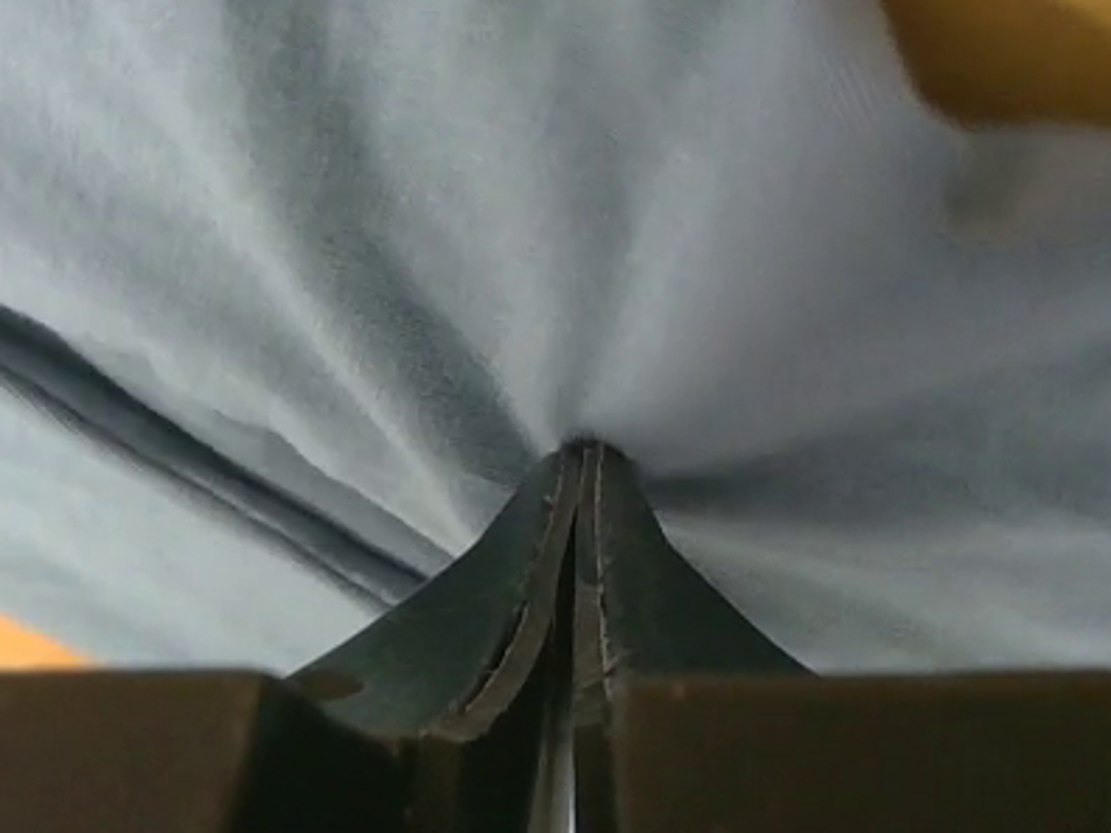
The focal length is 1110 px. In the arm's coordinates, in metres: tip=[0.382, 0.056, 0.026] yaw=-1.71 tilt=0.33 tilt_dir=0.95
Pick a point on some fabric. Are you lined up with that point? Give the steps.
Fabric: at (346, 32)
Going straight down, the gripper lands at: (585, 467)
Error right in the image ≈ -0.025 m
Error up in the image ≈ 0.059 m
Image right, in the arm's axes = (cos(yaw), sin(yaw)) = (cos(-1.71), sin(-1.71)) = (-0.139, -0.990)
Image up, in the arm's axes = (-sin(yaw), cos(yaw)) = (0.990, -0.139)
Move = error right × image right + error up × image up = -0.025 × (-0.139, -0.990) + 0.059 × (0.990, -0.139) = (0.062, 0.017) m
Goal = tip + move = (0.382, 0.056) + (0.062, 0.017) = (0.444, 0.073) m
Length of the move = √(0.062² + 0.017²) = 0.064 m
Lined up (within 0.02 m)? 0.064 ≥ 0.02, so no
